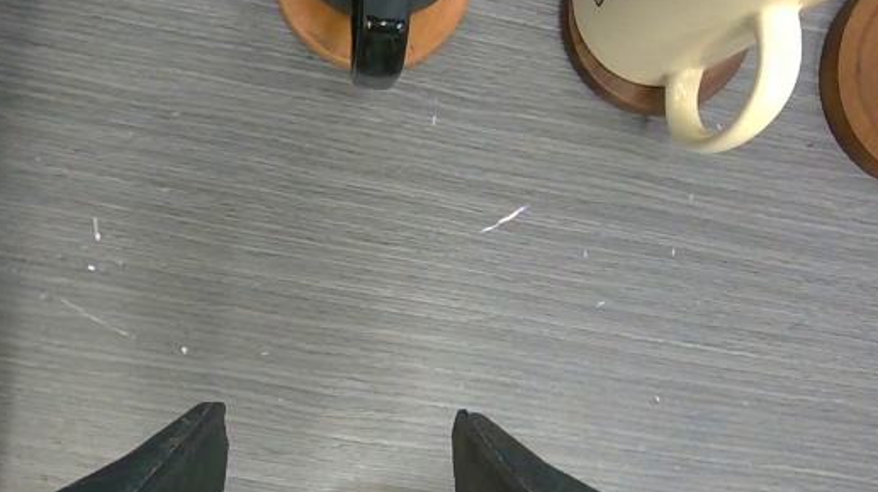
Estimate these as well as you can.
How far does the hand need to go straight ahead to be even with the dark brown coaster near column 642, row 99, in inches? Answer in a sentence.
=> Counting only the direction the gripper points, the dark brown coaster near column 642, row 99 is ahead of the jaw tips by 7.8 inches.
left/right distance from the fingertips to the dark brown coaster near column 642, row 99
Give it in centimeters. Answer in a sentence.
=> Centering the tool tip on the dark brown coaster near column 642, row 99 calls for a sideways translation of 13.6 centimeters right.
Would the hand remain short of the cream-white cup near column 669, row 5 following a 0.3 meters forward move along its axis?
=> no
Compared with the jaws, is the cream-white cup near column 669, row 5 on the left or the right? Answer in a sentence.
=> Measured against the claw, the cream-white cup near column 669, row 5 lies right.
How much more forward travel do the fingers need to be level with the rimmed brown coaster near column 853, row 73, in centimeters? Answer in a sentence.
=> The approach-axis offset between the TCP and the rimmed brown coaster near column 853, row 73 is 20.9 centimeters.
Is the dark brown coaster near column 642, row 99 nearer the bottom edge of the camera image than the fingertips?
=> No.
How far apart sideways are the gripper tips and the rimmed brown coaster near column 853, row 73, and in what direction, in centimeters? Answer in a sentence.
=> To be in line with the rimmed brown coaster near column 853, row 73, the fingertips should slide 23.5 centimeters right.
